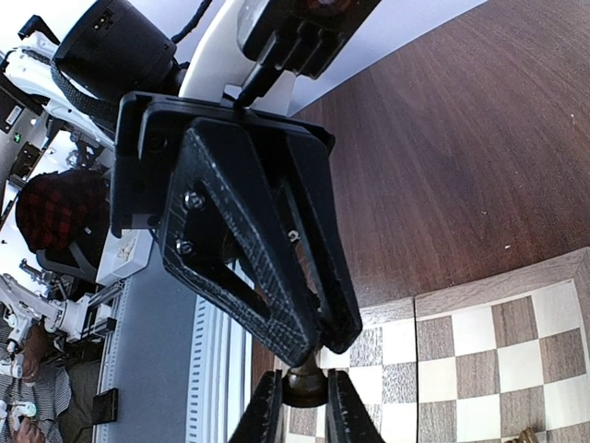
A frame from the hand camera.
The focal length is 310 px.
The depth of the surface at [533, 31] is 11 in.
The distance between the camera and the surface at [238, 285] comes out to 4 in.
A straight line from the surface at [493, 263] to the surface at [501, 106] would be 7 in long.
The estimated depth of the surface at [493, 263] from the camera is 9 in.
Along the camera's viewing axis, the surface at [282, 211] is 5 in out.
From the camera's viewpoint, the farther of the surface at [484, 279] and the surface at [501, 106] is the surface at [501, 106].
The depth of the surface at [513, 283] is 7 in.
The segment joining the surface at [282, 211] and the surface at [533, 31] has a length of 16 in.
